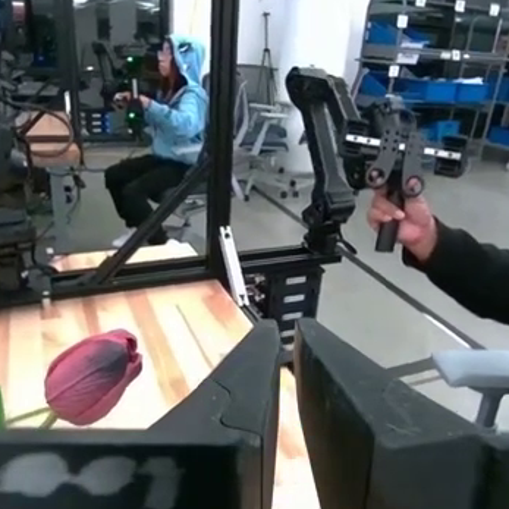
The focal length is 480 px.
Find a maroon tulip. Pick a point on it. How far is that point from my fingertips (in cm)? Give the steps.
Where the fingertips would meet: pixel (292, 341), depth: about 11.0 cm
Maroon tulip: pixel (93, 370), depth: about 20.4 cm
Forward = object depth - fingertip depth = 20.4 - 11.0 = 9.4 cm
Right of the fingertips: about -7.7 cm
Down from the fingertips: about 2.9 cm
Distance = sqrt(forward^2 + right^2 + down^2) = sqrt(9.4^2 + (-7.7)^2 + 2.9^2) = 12.5 cm
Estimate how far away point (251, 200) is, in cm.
401.2
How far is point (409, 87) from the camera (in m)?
4.740
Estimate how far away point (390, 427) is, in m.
0.060
